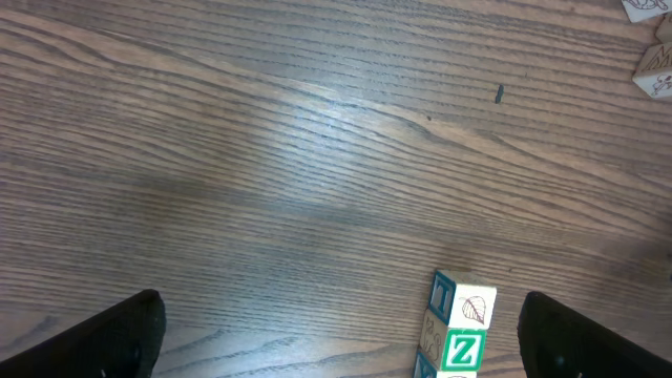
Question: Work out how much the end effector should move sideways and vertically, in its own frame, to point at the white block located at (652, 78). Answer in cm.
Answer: Right by 23.6 cm and up by 3.6 cm.

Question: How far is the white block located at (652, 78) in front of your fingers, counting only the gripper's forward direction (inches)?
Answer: 7.6 in.

